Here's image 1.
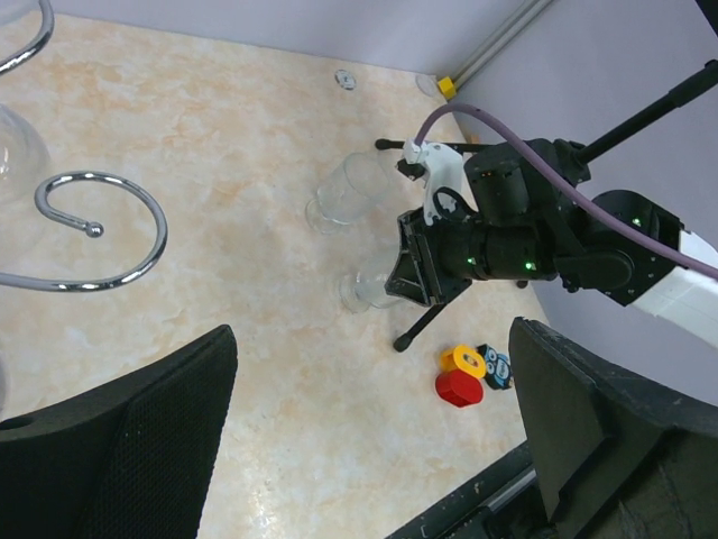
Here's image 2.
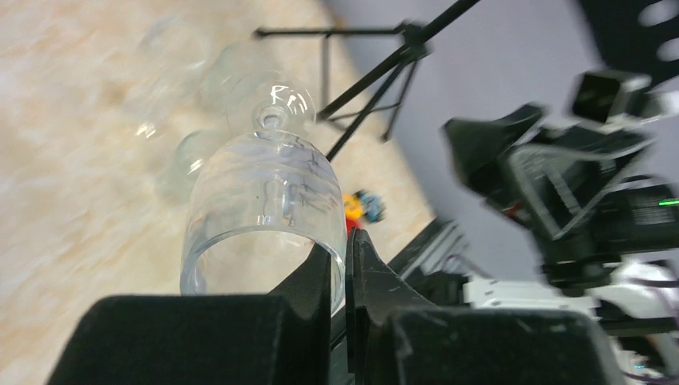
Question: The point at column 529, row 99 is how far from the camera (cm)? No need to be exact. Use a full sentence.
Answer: Measured from the camera, the point at column 529, row 99 is 70 centimetres away.

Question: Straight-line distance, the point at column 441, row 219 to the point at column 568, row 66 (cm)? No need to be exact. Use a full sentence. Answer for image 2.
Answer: The distance of the point at column 441, row 219 from the point at column 568, row 66 is about 45 centimetres.

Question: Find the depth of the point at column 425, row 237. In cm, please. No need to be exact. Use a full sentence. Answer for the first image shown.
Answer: Along the camera's viewing axis, the point at column 425, row 237 is 46 centimetres out.

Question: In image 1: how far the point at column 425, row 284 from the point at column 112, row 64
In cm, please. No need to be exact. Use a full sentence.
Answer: distance from the point at column 425, row 284 to the point at column 112, row 64 is roughly 47 centimetres

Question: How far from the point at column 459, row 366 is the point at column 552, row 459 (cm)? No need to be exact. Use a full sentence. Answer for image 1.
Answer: The actual distance between the point at column 552, row 459 and the point at column 459, row 366 is close to 58 centimetres.

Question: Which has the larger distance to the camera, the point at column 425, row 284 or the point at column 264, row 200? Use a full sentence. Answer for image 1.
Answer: Looking at the point at column 425, row 284 and the point at column 264, row 200, the one further back is the point at column 264, row 200.

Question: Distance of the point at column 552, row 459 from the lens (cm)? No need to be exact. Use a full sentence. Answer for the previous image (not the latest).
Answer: The distance from the camera to the point at column 552, row 459 is 11 centimetres.

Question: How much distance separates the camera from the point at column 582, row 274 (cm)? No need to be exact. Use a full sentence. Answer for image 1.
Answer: The point at column 582, row 274 has a depth from the camera of 37 centimetres.

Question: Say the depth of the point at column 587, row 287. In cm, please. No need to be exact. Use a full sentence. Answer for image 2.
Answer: The point at column 587, row 287 appears at a camera distance of 35 centimetres.

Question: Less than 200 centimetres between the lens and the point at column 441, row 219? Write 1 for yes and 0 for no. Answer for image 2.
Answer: 1

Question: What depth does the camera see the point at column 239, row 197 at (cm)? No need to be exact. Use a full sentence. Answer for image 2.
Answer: The camera is separated from the point at column 239, row 197 by 12 centimetres.

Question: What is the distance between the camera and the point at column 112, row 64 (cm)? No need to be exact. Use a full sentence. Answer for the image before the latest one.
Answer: The point at column 112, row 64 has a depth from the camera of 60 centimetres.

